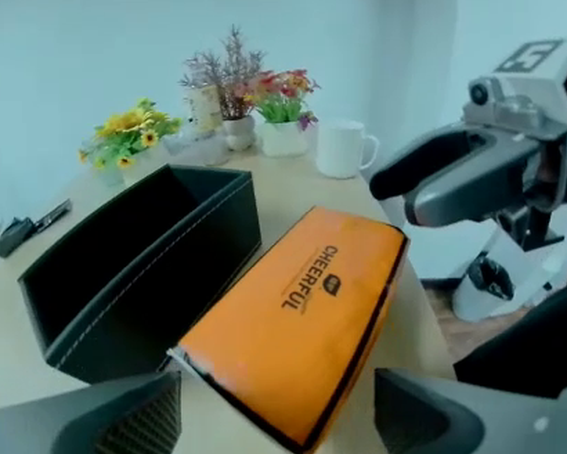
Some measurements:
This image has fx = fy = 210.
Q1. Could you estimate how far point (264, 269) is from the camera, in centimetres? Just the number.
A1. 12.2

Q2. Camera-to-point (340, 233) range, in centimetres? Just the number.
A2. 14.5

Q3. Estimate how far from the lens point (161, 240) is. (Unit: centimetres) Just the number.
A3. 12.4

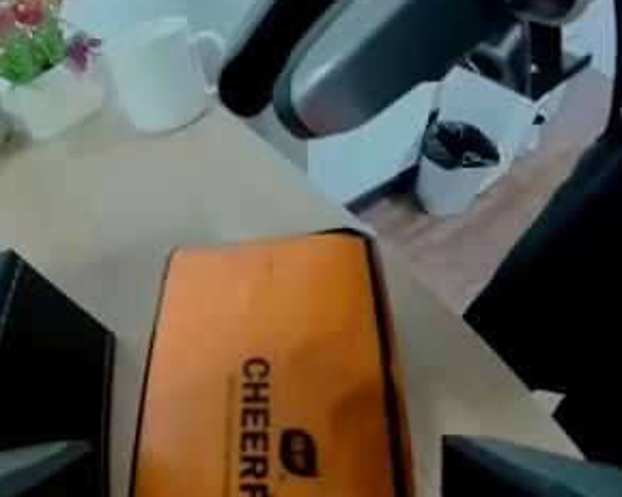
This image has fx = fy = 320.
Q4. Could you estimate how far point (95, 229) is from the camera, in centimetres? Just the number.
A4. 22.5

Q5. Camera-to-point (229, 420) range, in centimetres? Just the number.
A5. 7.9

Q6. Estimate how far from the lens point (425, 239) is. (Unit: centimetres) Just the number.
A6. 129.2

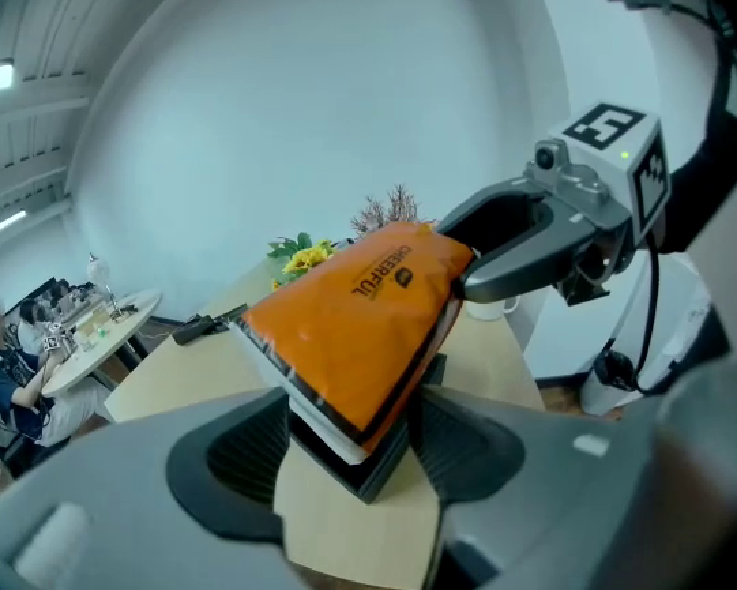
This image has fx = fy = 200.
Q7. Could you estimate how far point (230, 274) is from the camera, in centimetres? Just the number.
A7. 131.3

Q8. Camera-to-point (285, 391) range, in centimetres? Just the number.
A8. 8.5

Q9. Estimate how far from the lens point (213, 278) is. (Unit: centimetres) Just the number.
A9. 138.0

